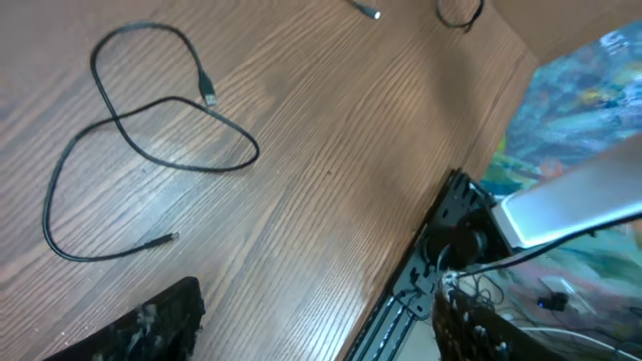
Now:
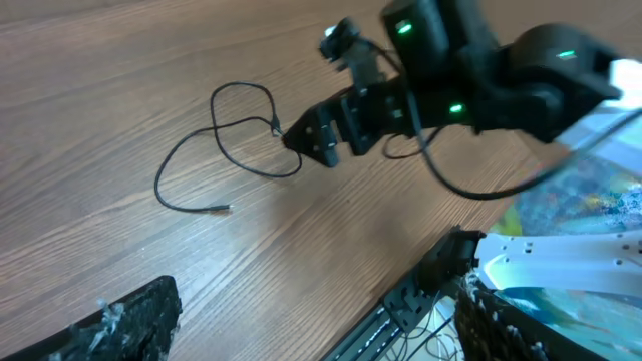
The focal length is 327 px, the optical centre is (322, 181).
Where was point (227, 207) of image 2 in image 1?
[169, 235]
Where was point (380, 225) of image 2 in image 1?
[372, 193]
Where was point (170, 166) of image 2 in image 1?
[60, 198]
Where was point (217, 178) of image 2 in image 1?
[142, 195]
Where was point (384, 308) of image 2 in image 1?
[394, 297]
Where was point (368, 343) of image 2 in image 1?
[383, 343]
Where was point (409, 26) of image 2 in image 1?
out of view
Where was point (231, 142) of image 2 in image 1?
[147, 132]
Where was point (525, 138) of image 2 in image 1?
[519, 30]
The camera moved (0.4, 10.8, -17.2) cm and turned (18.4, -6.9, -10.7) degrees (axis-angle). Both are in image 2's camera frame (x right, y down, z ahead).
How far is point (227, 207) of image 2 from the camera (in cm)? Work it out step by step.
Match in image 1: (169, 235)
Lens distortion: small
With the camera's turn undone = (169, 235) rotated by (-18.4, 6.9, 10.7) degrees = (185, 318)
Parallax in y = 318 - 207 = 111 px
Pixels from centre = 318 - 181 = 137 px
Depth = (focal length * move down - pixels from centre * move ahead) / parallax = (327 * 10.8 - 137 * (-17.2)) / 111 = (3531.6 - (-2356.4)) / 111 = 5888 / 111 = 53.0 cm
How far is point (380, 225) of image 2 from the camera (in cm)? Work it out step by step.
Match in image 1: (372, 193)
Lens distortion: small
With the camera's turn undone = (372, 193) rotated by (-18.4, 6.9, 10.7) degrees = (405, 319)
Parallax in y = 319 - 225 = 94 px
Pixels from centre = 319 - 181 = 138 px
Depth = (focal length * move down - pixels from centre * move ahead) / parallax = (327 * 10.8 - 138 * (-17.2)) / 94 = (3531.6 - (-2373.6)) / 94 = 5905.2 / 94 = 62.8 cm
